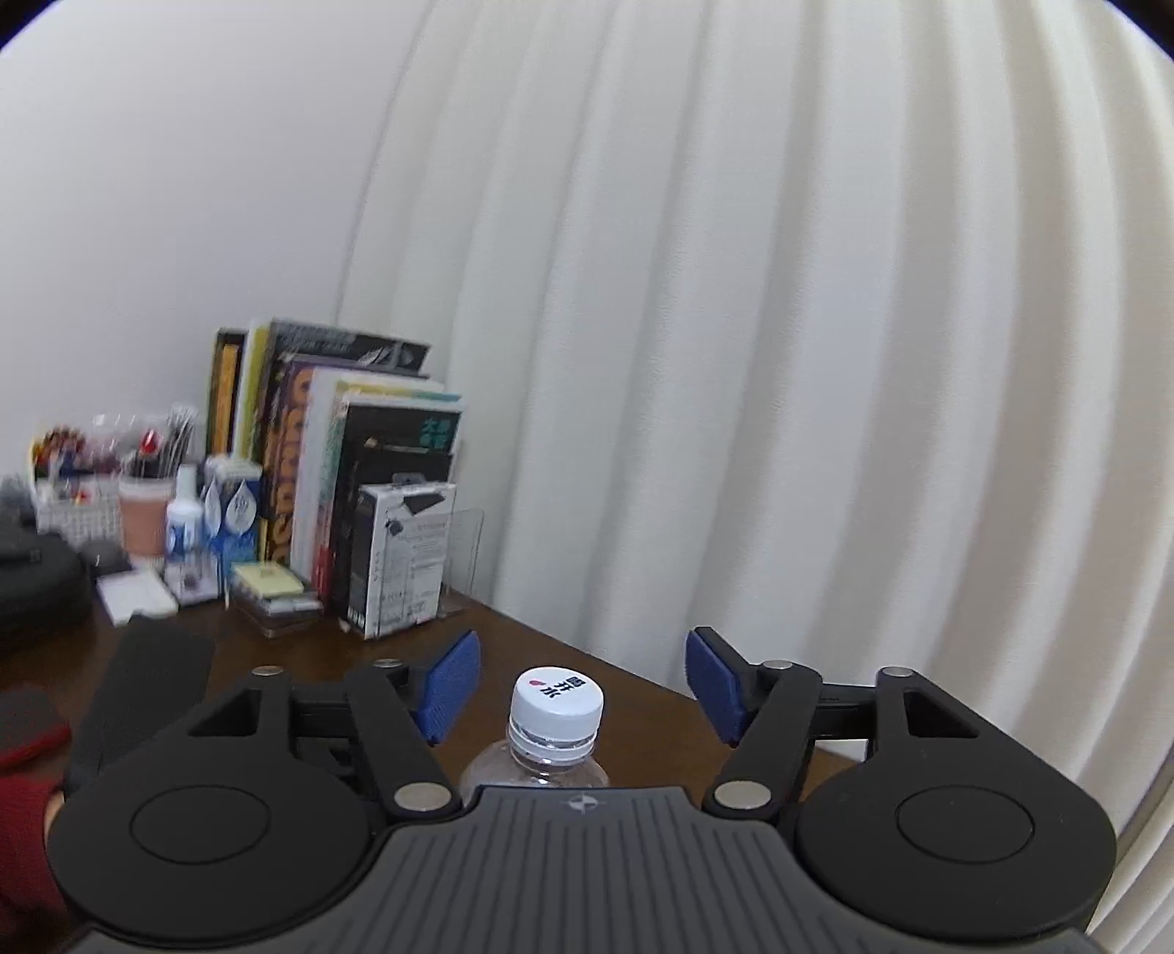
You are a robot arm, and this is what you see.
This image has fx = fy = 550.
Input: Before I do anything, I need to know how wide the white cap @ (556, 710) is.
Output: ~2.9 cm
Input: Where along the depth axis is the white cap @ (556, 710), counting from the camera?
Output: ~16.6 cm
